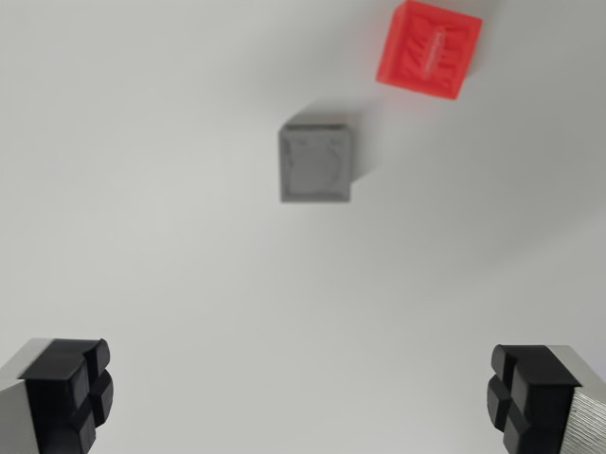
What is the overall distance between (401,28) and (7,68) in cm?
31.4

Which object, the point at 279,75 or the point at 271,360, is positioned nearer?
the point at 279,75

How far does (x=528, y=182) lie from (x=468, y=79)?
0.10 metres

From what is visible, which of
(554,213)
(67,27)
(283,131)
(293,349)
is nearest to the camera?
(283,131)

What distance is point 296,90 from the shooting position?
39.2 cm

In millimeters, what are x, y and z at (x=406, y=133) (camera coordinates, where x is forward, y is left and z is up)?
(402, -81, 79)

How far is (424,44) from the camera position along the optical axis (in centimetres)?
33.2

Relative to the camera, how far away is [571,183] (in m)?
0.41

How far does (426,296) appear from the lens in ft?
1.46

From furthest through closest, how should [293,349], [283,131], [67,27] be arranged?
1. [293,349]
2. [67,27]
3. [283,131]

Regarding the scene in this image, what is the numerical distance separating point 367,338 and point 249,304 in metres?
0.12

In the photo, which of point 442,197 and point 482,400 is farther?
point 482,400

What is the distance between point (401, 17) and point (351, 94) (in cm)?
7.7

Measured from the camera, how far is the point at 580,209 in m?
0.42

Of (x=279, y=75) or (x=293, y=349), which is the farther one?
(x=293, y=349)

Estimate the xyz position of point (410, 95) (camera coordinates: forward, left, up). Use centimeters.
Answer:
(39.3, -8.2, 10.9)

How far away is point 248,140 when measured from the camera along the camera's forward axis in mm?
405

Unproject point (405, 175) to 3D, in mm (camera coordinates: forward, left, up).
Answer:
(412, -83, 45)

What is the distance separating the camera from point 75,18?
37.9cm

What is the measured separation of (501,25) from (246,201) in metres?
0.25

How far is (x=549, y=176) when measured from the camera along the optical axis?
411 millimetres

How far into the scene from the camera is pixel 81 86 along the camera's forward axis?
0.39m

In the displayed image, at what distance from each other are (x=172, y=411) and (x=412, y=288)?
0.27 metres
